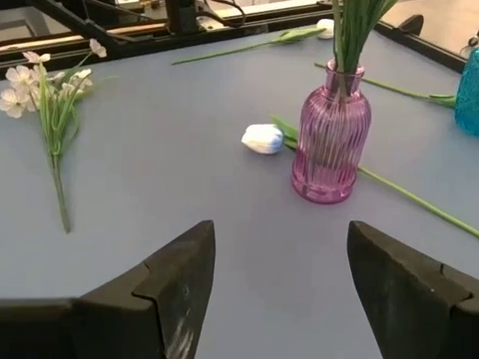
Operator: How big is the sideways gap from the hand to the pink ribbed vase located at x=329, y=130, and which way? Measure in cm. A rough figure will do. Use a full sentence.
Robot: Centering the tool tip on the pink ribbed vase located at x=329, y=130 calls for a sideways translation of 5 cm right.
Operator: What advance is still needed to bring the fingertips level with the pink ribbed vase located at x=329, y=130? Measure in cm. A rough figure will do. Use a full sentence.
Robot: The remaining forward travel before the fingers are even with the pink ribbed vase located at x=329, y=130 is 17 cm.
